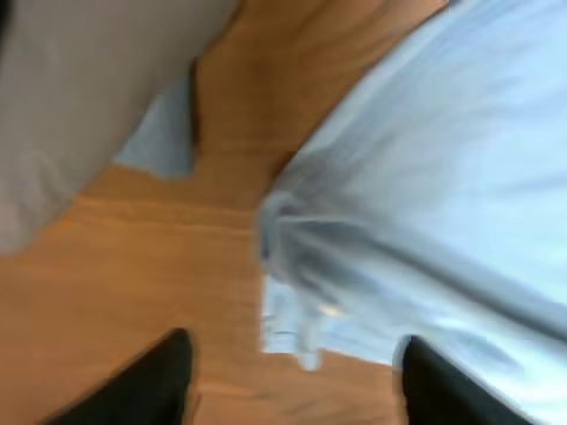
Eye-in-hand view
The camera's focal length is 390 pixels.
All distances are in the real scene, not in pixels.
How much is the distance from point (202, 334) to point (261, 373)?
~5.6 cm
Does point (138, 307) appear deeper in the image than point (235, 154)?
yes
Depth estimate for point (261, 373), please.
~30.1 cm
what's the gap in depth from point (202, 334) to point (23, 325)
~5.3 cm
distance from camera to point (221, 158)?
~22.6 cm
